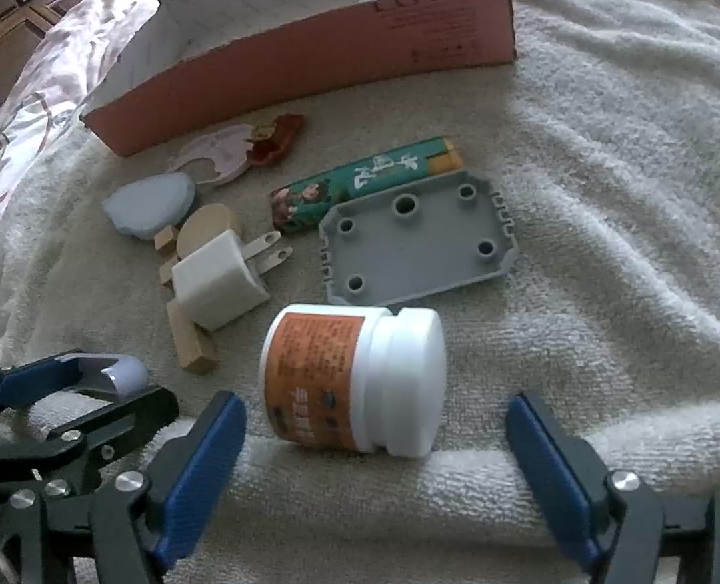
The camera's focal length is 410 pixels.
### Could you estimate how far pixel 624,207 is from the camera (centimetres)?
12.4cm or so.

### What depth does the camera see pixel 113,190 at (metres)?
That's 0.239m.

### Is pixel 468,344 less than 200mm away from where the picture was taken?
yes

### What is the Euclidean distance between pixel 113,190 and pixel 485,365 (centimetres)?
Around 25.8cm, point to point.

